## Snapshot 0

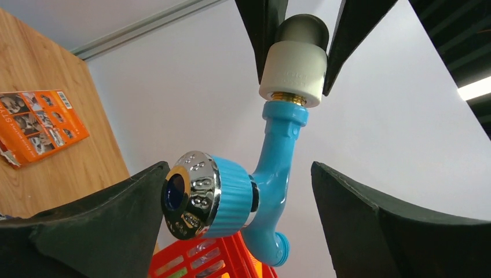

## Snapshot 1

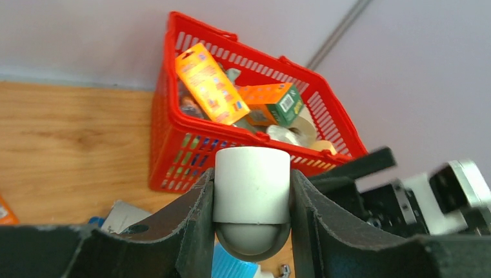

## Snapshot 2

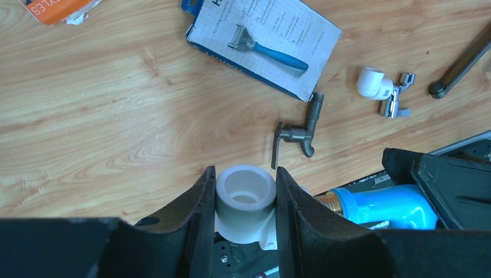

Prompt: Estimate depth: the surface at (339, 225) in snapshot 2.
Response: Around 2.8 inches

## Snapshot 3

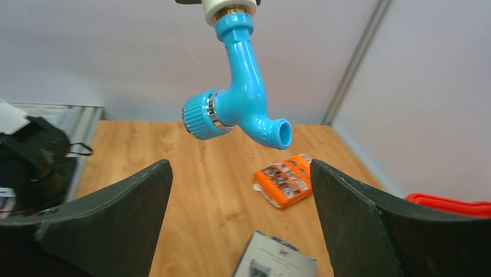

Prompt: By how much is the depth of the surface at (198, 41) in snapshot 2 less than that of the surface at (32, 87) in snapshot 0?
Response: 4.8 inches

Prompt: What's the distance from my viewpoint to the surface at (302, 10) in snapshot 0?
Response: Around 28.2 inches

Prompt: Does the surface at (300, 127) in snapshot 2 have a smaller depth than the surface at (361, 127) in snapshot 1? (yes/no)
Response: Yes

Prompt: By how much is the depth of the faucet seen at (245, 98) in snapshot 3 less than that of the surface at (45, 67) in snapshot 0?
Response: 13.1 inches

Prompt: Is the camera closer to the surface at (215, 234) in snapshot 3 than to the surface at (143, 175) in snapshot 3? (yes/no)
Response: No

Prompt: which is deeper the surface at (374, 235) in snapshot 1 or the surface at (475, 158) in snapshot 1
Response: The surface at (475, 158) in snapshot 1

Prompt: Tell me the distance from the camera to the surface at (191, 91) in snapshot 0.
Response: Around 27.7 inches

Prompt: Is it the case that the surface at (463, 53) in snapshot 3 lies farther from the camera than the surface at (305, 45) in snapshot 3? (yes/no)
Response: No

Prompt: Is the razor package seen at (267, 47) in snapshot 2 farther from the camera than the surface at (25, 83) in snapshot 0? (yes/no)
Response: No

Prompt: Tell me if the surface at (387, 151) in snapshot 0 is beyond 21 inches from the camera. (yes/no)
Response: Yes

